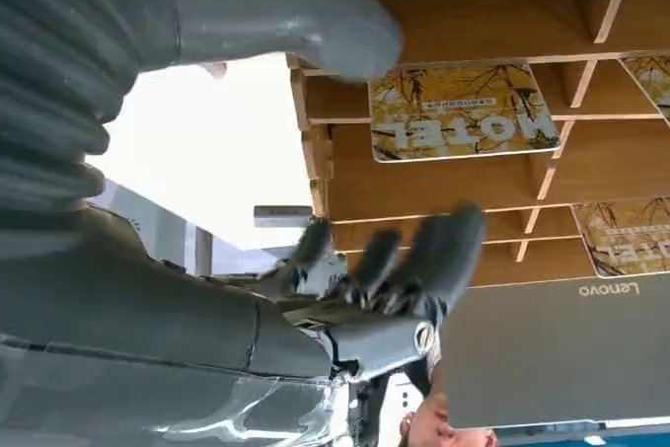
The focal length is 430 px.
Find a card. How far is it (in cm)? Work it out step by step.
Location: (462, 111)
Endpoints: (370, 114), (546, 104)
Apparent size = sqrt((546 - 370)^2 + (114 - 104)^2) = 176 px
Physical size: about 5.4 cm
Depth = focal length * physical size / apparent size = 430 * 5.4 / 176 = 13.2 cm
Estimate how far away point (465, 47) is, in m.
0.141
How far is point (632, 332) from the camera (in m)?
0.408
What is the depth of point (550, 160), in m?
0.181
